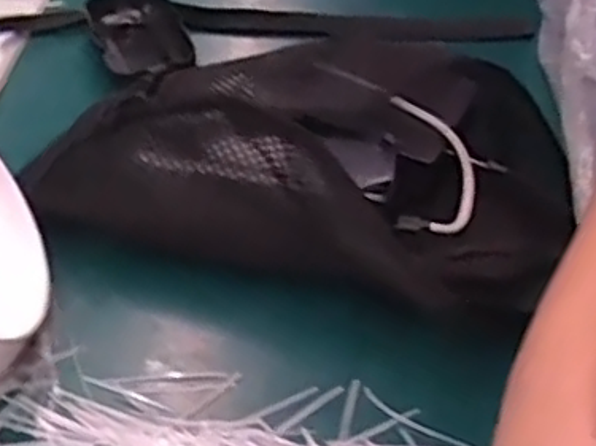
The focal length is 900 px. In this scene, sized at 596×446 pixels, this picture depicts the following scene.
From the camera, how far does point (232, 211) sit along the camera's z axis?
406mm

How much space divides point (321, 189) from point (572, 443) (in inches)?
7.50

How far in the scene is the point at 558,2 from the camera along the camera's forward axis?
585 millimetres

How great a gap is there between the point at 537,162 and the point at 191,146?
0.578ft

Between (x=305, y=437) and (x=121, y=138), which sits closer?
(x=305, y=437)

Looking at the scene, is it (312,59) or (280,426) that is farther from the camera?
(312,59)

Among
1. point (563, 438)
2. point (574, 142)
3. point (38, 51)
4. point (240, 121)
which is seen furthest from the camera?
point (38, 51)

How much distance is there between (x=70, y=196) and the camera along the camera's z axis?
1.373ft

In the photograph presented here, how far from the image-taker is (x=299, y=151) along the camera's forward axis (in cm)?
40.5

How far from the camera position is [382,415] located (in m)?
0.386

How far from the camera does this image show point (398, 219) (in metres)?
0.446

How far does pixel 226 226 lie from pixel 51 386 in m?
0.105

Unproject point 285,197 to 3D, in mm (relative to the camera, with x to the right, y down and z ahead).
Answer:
(-6, -11, 404)

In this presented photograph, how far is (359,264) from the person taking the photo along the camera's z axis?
0.406m

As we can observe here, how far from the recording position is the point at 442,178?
459 millimetres

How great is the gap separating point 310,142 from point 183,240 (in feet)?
0.245

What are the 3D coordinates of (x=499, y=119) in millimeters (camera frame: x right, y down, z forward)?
(101, -52, 465)

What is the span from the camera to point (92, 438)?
14.03 inches

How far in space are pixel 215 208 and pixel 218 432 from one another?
0.101m

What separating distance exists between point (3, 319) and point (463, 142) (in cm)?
24.0

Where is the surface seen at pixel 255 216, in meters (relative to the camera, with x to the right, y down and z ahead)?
(-0.019, -0.003, 0.405)

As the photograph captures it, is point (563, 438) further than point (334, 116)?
No

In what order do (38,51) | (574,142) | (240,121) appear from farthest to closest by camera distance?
(38,51) > (574,142) > (240,121)
